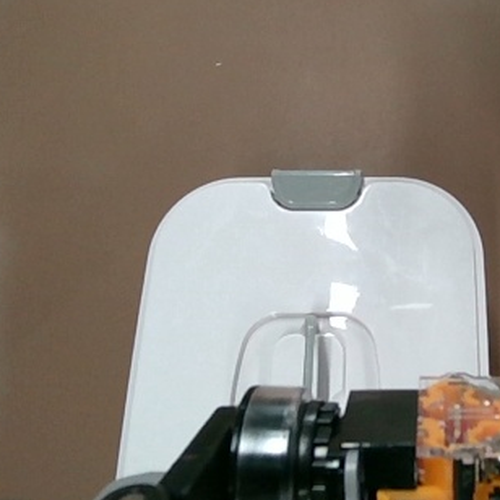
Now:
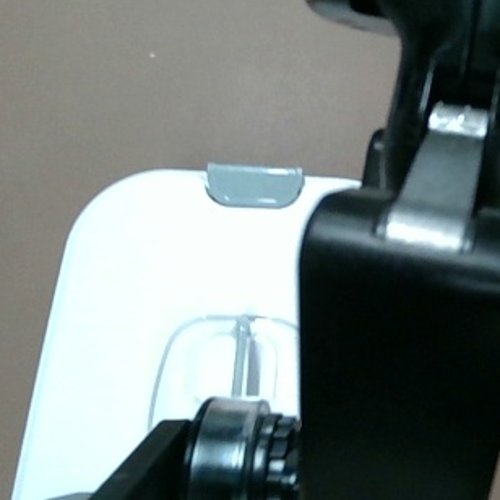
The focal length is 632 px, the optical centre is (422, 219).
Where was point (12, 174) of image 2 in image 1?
[99, 185]
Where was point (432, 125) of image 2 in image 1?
moved
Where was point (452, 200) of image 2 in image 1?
moved
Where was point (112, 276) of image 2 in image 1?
[191, 280]
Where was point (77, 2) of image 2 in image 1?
[147, 18]
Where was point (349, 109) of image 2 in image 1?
[407, 103]
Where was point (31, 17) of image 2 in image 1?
[108, 36]
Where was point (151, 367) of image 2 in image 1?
[230, 364]
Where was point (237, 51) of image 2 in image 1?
[297, 53]
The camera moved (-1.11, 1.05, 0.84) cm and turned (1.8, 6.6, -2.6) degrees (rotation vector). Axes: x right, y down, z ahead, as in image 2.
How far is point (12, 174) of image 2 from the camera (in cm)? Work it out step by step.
Match in image 1: (99, 185)
Lens distortion: too large to triangulate
Depth ≈ 57.1 cm
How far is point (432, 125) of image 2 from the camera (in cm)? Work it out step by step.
Match in image 1: it moved, so can't triangulate
Depth ≈ 10.7 cm
